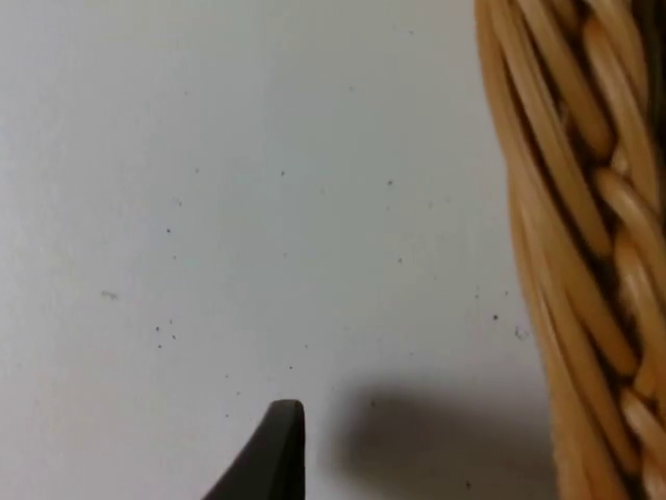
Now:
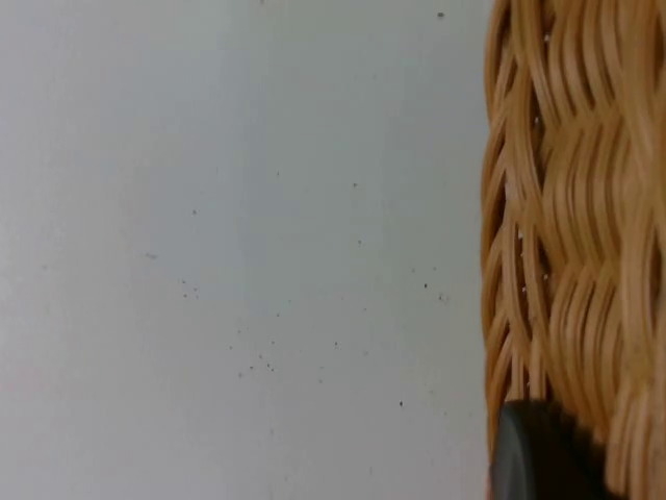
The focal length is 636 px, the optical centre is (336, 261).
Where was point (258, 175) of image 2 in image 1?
[255, 187]
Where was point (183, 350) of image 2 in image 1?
[165, 434]
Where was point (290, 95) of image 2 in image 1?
[293, 71]
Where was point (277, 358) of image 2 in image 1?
hidden
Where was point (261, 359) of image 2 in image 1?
hidden
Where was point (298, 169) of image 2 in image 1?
[309, 175]
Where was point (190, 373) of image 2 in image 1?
[177, 465]
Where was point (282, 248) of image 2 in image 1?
[294, 286]
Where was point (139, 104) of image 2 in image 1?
[83, 98]
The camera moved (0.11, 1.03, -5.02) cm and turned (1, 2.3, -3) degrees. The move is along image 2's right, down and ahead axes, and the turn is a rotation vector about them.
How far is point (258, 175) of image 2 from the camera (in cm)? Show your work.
In image 1: (255, 187)
Lens distortion: small
With the camera's turn undone = (255, 187) rotated by (-1, -2.3, 3) degrees = (233, 193)
Shift in x = 233 - 258 = -25 px
Pixels from centre = 233 - 336 = -103 px
Depth = (focal length * move right - pixels from centre * move ahead) / shift = (636 * 0.11 - (-103) * (-5.02)) / (-25) = (69.96 - 517.06) / (-25) = -447.1 / (-25) = 17.9 cm
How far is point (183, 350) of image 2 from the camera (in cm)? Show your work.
In image 1: (165, 434)
Lens distortion: small
With the camera's turn undone = (165, 434) rotated by (-1, -2.3, 3) degrees = (127, 438)
Shift in y = 438 - 350 = 88 px
Pixels from centre = 438 - 261 = 177 px
Depth = (focal length * move down - pixels from centre * move ahead) / shift = (636 * 1.03 - 177 * (-5.02)) / 88 = (655.08 - (-888.54)) / 88 = 1543.62 / 88 = 17.5 cm
